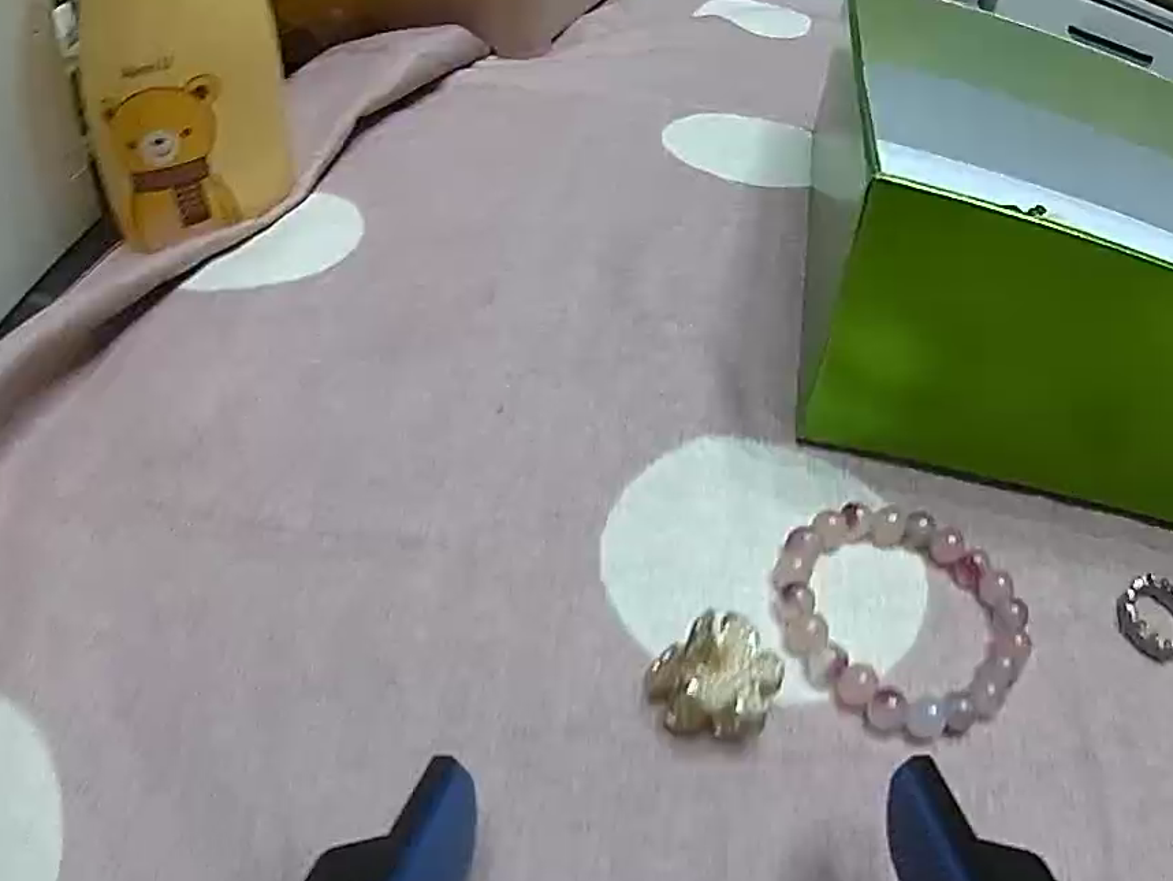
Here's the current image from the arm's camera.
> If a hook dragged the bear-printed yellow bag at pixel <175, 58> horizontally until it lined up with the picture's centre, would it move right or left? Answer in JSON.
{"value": "right"}
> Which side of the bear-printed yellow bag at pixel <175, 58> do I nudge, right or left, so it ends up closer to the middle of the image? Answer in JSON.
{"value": "left"}
